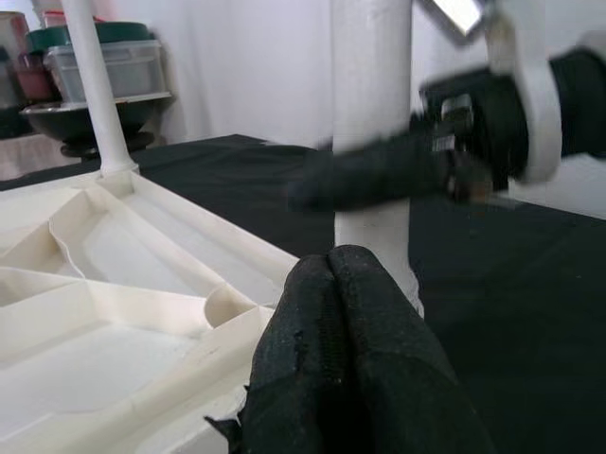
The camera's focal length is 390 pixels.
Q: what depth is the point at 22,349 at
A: About 227 millimetres
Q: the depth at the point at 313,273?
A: About 78 millimetres
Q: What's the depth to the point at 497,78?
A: About 146 millimetres
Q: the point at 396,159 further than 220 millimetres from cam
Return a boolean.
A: False
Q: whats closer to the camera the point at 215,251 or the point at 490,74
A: The point at 490,74
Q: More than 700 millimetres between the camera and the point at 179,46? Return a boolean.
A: True
